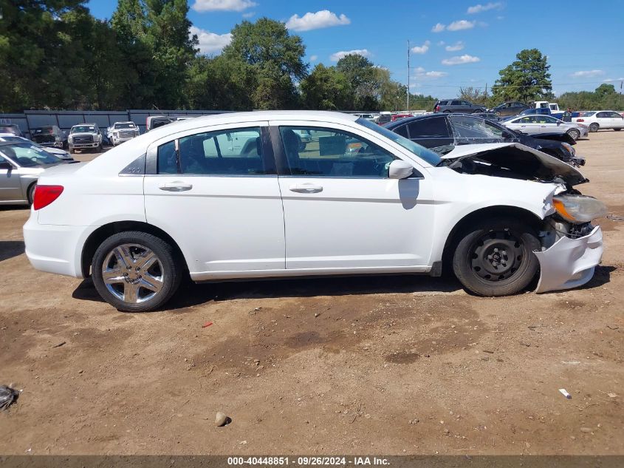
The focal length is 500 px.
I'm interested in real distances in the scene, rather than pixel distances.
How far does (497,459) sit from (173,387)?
2.06 metres

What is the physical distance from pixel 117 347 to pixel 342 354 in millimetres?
1813

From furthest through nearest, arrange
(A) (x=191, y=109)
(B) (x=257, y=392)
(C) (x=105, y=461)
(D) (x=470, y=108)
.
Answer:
(A) (x=191, y=109), (D) (x=470, y=108), (B) (x=257, y=392), (C) (x=105, y=461)

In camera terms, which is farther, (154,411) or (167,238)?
(167,238)

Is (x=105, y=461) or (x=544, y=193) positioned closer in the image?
(x=105, y=461)

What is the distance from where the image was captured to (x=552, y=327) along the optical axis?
3945mm

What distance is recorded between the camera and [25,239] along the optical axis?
4633mm

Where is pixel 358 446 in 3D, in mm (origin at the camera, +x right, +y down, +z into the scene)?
(252, 1150, 2680)

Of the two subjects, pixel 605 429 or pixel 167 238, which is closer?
pixel 605 429

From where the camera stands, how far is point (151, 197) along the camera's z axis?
434 centimetres

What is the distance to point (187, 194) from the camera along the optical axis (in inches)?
170

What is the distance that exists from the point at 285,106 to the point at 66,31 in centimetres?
2882

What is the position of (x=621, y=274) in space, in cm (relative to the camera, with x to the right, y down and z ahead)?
(315, 41, 505)

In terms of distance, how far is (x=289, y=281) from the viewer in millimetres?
5277

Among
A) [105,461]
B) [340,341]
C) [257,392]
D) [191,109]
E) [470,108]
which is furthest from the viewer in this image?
[191,109]

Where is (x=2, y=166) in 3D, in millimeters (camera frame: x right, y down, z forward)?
(-6382, -1386, 10219)

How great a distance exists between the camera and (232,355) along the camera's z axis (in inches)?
148

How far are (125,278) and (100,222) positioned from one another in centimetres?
55

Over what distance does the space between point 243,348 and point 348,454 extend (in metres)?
1.46

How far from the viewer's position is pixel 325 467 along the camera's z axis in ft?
8.39

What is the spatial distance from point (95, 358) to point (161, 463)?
1491mm

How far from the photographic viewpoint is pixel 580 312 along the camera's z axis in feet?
13.8

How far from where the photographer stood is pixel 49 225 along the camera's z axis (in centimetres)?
451
